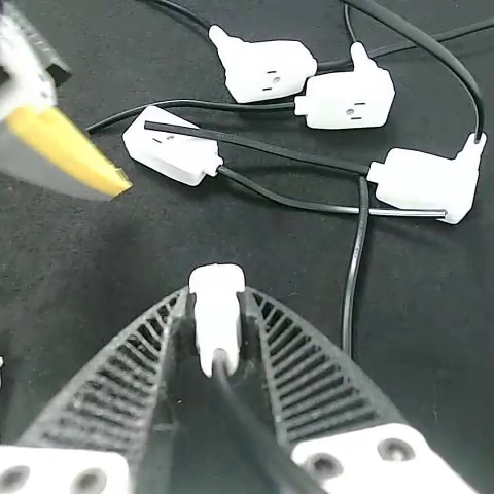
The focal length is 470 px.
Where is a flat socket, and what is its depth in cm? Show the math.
Position in the image: (173, 147)
Opposite edges: (131, 126), (217, 169)
Size in the image = √((217 − 131)² + (169 − 126)²) = 96 px
Physical size ≈ 5.6 cm
Depth = focal length × physical size ÷ size in the image = 470 × 5.6 ÷ 96 = 27.4 cm
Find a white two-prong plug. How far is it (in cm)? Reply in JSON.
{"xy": [217, 329], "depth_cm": 12.3}
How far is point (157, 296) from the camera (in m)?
0.247
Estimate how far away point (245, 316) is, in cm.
12.4
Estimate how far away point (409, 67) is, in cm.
31.1
